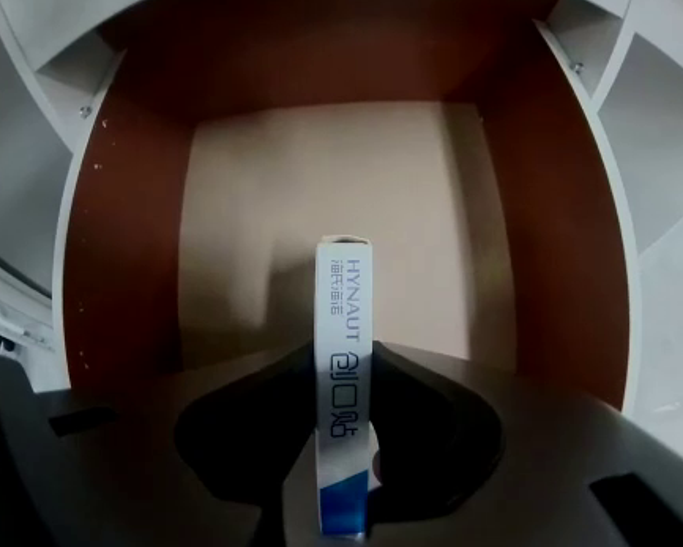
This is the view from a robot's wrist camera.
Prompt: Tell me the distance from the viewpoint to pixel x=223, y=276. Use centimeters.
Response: ~16.8 cm

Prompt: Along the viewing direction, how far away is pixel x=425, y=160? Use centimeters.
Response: ~15.3 cm

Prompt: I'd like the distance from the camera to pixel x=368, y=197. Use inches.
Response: ~6.2 in

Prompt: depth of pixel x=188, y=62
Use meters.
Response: ~0.101 m

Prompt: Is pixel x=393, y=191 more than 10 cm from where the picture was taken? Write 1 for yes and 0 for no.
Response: 1

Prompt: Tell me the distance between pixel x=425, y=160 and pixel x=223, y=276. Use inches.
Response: ~6.7 in

